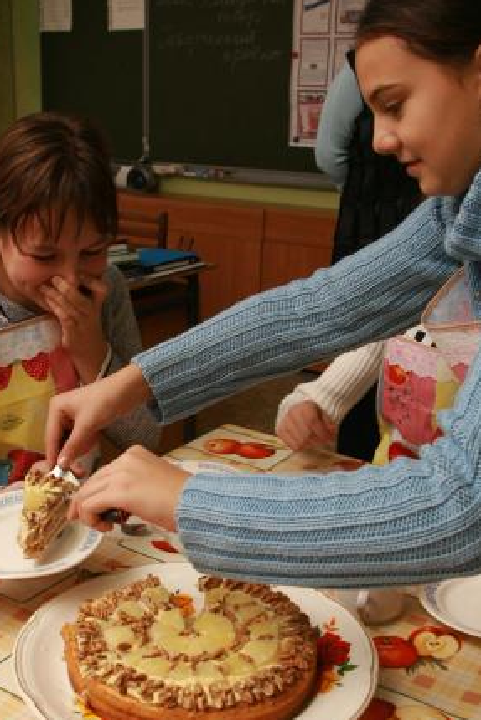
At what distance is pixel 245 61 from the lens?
5.20 m

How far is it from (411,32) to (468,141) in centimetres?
15

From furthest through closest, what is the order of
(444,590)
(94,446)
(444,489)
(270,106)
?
(270,106)
(94,446)
(444,590)
(444,489)

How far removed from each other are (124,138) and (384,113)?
4.70m

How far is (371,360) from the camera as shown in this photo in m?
2.04

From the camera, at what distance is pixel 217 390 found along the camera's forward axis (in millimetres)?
1493

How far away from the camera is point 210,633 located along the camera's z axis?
1.12m

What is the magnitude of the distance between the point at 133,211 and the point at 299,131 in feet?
3.64

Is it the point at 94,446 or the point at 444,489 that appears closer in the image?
the point at 444,489

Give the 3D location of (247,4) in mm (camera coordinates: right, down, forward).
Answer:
(36, -1960, 5125)

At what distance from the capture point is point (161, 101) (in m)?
5.52

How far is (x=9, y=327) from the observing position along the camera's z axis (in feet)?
5.98

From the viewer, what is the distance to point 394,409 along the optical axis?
1.90 meters

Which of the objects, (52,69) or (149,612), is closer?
(149,612)

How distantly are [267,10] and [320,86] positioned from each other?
0.51 meters

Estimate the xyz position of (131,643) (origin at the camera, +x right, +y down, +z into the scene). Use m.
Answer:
(-0.14, 0.35, 1.10)

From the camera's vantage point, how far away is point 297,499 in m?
0.99

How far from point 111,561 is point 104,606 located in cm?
25

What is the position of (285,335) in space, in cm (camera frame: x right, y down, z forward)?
(8, -4, 151)

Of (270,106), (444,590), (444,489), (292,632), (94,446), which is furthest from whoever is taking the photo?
(270,106)

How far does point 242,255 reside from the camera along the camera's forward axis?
520 cm

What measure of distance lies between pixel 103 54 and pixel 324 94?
5.04ft

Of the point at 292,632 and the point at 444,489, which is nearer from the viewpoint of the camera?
the point at 444,489
